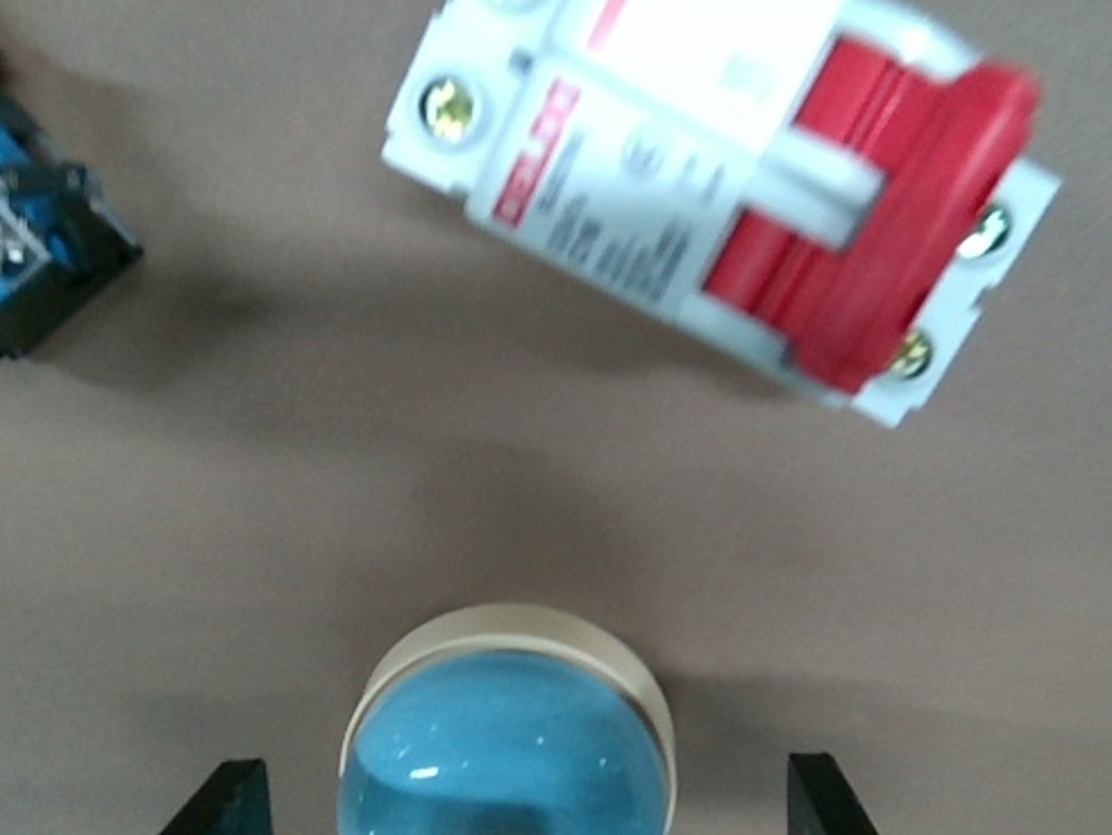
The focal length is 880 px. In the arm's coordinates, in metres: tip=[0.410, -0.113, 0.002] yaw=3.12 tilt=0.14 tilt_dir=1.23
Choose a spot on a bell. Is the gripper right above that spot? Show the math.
Bell: pixel (507, 802)
Going straight down, the gripper lands at: (528, 772)
Error right in the picture ≈ -0.001 m
Error up in the picture ≈ 0.009 m (measured parallel to the ground, though from here the point appears below the landing spot)
Picture right, in the arm's axes = (cos(yaw), sin(yaw)) = (cos(3.12), sin(3.12)) = (-1.000, 0.022)
Picture up, in the arm's axes = (-sin(yaw), cos(yaw)) = (-0.022, -1.000)
Move = error right × picture right + error up × picture up = -0.001 × (-1.000, 0.022) + 0.009 × (-0.022, -1.000) = (0.001, -0.009) m
Goal = tip + move = (0.410, -0.113) + (0.001, -0.009) = (0.411, -0.122) m
Length of the move = √(0.001² + (-0.009)²) = 0.009 m
Lined up (within 0.02 m)? 0.009 < 0.02, so yes
